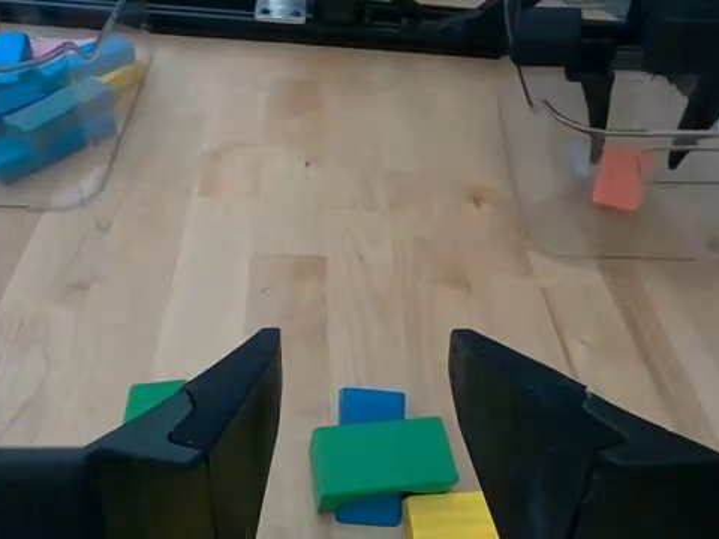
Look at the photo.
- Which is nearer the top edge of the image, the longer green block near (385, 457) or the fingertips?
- the fingertips
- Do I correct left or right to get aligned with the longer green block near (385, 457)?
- right
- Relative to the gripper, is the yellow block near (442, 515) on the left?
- nope
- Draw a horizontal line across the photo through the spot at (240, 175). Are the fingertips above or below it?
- below
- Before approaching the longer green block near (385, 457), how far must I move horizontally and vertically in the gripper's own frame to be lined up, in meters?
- 0.017 meters right, 0.091 meters down
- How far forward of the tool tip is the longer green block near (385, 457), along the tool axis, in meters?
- 0.074 meters
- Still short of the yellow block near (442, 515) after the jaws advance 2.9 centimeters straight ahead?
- yep
